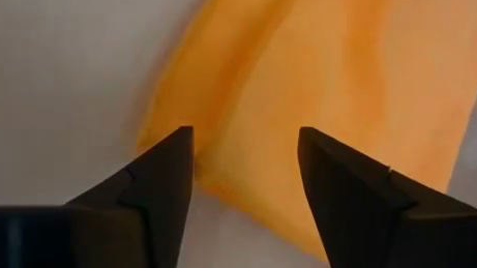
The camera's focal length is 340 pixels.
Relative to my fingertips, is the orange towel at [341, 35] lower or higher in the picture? Higher
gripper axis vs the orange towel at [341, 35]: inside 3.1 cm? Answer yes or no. No
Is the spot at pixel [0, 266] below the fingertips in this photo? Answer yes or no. Yes
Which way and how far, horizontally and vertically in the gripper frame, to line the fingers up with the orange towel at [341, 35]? Right 4.8 cm / up 2.3 cm
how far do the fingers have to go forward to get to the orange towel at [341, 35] ~6.5 cm
